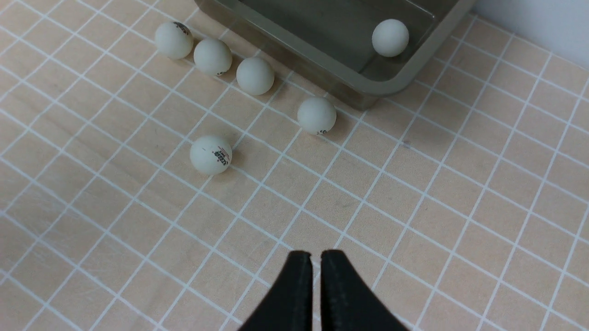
the ball @ (211,154) real width ... 39 mm
